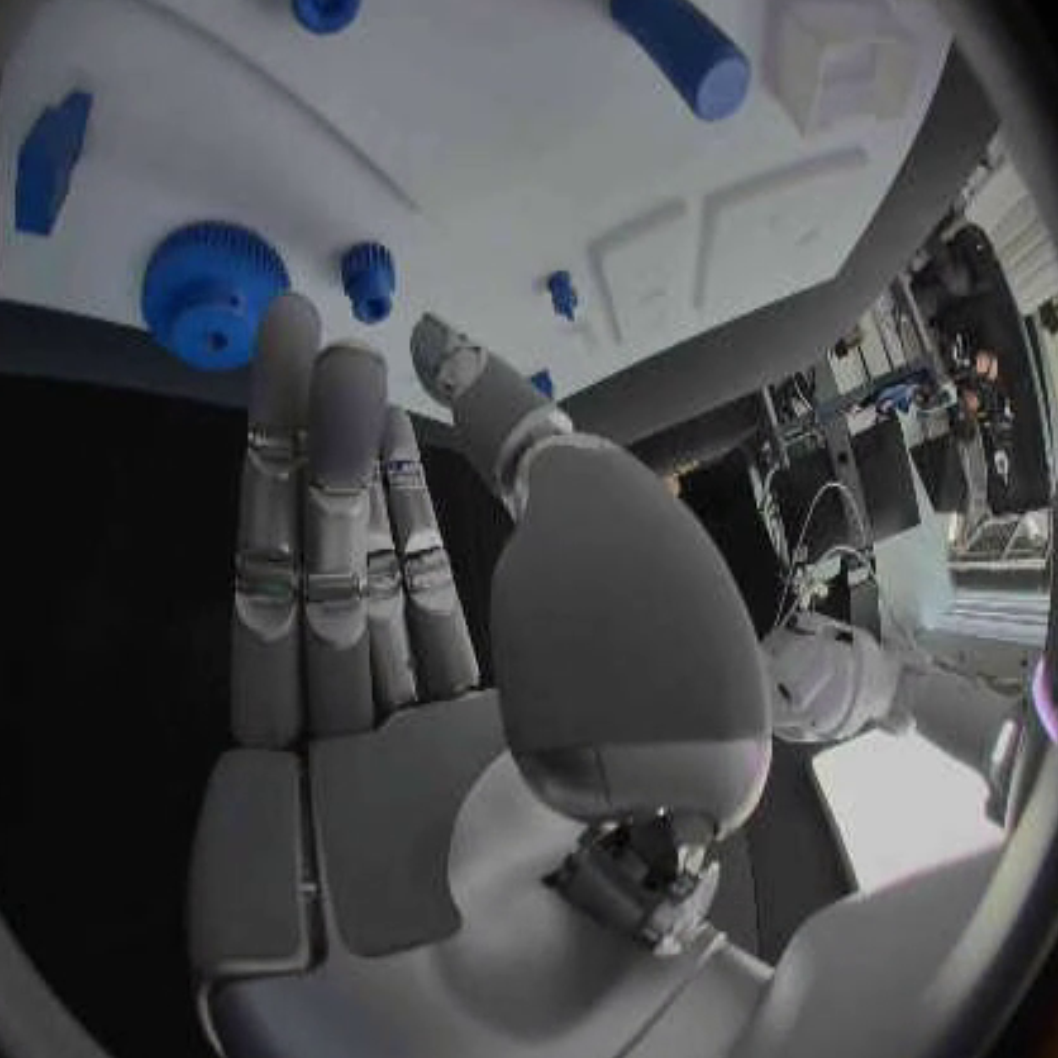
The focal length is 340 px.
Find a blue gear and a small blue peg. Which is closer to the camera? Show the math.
Blue gear: at (208, 294), depth ~ 8.6 cm
Small blue peg: at (368, 277), depth ~ 11.3 cm
Comparison: 8.6 < 11.3
Closer to the camera: blue gear
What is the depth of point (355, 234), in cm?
10.9
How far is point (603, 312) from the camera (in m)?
0.201
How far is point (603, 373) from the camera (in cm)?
29.2
